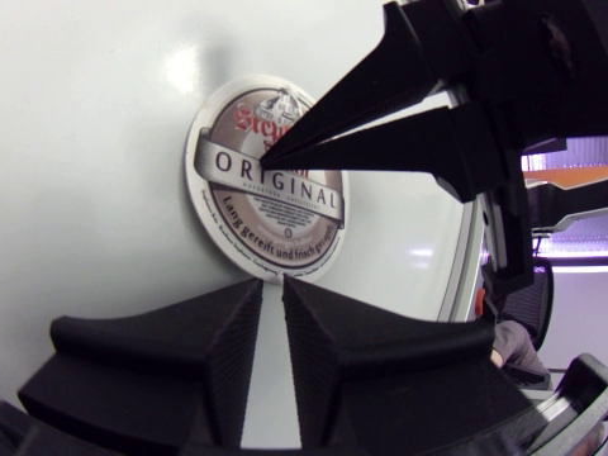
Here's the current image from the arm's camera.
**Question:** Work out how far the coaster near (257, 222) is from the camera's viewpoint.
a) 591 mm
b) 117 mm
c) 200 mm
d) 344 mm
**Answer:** b

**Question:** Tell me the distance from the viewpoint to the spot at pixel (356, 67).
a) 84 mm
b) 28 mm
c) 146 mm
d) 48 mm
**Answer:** a

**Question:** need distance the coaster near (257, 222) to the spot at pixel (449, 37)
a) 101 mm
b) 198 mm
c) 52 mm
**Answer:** a

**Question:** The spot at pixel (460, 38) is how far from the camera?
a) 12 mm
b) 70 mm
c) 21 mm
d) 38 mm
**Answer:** b

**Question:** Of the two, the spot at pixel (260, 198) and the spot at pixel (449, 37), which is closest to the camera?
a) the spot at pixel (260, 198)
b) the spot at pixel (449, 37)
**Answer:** b

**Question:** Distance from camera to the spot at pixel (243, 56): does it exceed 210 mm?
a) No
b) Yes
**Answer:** a

